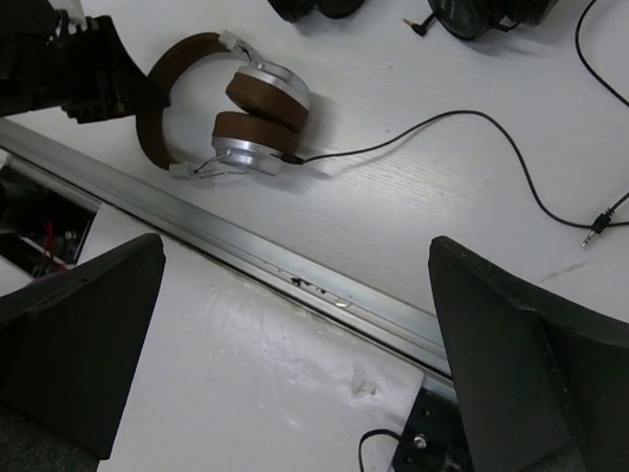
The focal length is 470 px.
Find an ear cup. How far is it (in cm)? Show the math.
Location: (255, 129)
Edges: (215, 121), (300, 142)
Size in the image = √((300 − 215)² + (142 − 121)²) = 88 px
Physical size ≈ 8.0 cm
Depth = focal length × physical size / size in the image = 470 × 8.0 / 88 = 42.7 cm
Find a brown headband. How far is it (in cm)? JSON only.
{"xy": [198, 46], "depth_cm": 51.4}
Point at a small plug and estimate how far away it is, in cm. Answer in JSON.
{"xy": [602, 222], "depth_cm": 34.0}
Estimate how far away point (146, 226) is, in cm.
52.0
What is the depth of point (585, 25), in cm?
37.4
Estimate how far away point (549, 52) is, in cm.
38.2
